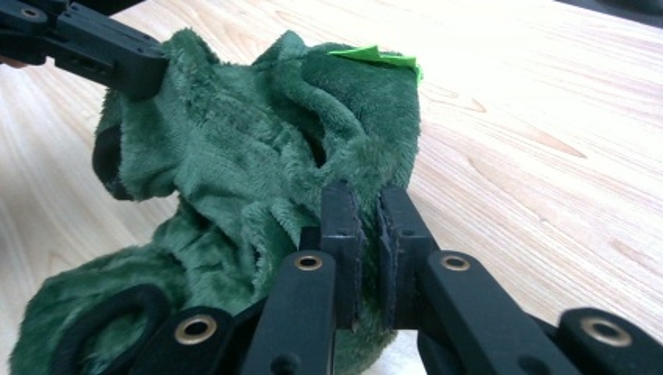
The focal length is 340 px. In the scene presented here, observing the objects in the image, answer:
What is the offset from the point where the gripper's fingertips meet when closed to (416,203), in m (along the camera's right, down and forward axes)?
(0.045, 0.004, 0.099)

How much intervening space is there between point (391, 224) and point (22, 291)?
0.235m

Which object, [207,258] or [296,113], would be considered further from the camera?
[207,258]

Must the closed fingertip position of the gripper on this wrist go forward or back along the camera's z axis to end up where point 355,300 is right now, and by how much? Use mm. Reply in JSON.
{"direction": "back", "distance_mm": 33}

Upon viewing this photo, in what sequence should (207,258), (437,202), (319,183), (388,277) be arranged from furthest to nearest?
1. (437,202)
2. (207,258)
3. (319,183)
4. (388,277)

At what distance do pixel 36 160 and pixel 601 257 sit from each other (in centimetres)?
39.1

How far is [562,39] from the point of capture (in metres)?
0.301

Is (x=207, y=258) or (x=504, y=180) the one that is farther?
(x=504, y=180)

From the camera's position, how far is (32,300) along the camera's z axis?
0.174 meters

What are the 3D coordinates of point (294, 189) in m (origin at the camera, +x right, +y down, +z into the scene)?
(-0.011, 0.001, 0.106)

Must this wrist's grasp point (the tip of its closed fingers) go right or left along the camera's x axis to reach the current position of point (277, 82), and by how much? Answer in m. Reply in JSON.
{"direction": "left", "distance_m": 0.031}

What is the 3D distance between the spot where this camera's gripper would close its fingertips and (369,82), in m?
0.047

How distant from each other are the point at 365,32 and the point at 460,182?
19.5cm

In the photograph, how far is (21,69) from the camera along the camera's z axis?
1.142 ft

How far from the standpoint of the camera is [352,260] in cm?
7.8

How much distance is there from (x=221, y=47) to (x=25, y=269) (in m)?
0.244

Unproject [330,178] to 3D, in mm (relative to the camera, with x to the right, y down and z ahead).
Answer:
(0, -2, 101)

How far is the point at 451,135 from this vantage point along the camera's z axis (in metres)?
0.243

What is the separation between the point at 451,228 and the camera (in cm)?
20.0

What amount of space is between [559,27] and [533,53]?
53 mm

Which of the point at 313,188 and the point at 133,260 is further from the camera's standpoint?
the point at 133,260

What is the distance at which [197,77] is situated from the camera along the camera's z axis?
0.137 meters

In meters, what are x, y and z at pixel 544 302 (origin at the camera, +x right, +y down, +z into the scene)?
(0.108, 0.058, 0.171)

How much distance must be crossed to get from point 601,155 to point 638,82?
0.302 ft

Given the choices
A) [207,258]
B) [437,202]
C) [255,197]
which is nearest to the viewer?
[255,197]

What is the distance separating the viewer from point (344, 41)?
0.327 m

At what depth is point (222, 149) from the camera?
5.32 inches
